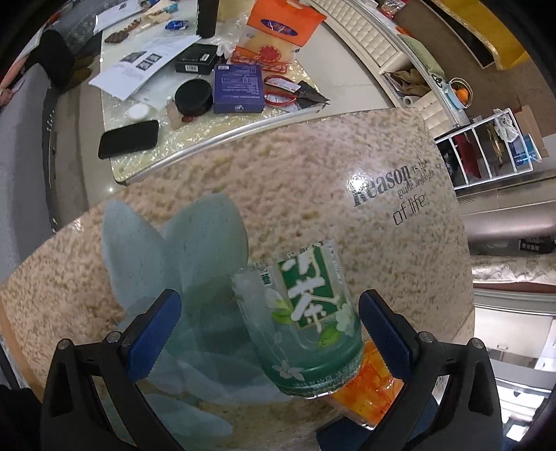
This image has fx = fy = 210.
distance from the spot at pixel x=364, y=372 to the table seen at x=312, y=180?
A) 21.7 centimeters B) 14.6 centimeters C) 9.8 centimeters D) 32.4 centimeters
B
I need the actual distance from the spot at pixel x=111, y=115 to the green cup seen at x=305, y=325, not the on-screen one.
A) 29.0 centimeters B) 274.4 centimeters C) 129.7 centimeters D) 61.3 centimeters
D
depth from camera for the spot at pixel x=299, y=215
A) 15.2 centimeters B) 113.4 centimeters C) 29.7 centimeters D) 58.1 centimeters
A
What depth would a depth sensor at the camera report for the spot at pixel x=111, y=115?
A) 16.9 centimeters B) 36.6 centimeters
B
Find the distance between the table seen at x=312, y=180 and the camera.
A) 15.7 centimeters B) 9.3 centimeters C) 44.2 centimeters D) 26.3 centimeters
A
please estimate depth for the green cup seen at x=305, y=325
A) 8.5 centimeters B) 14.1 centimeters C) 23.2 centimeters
A
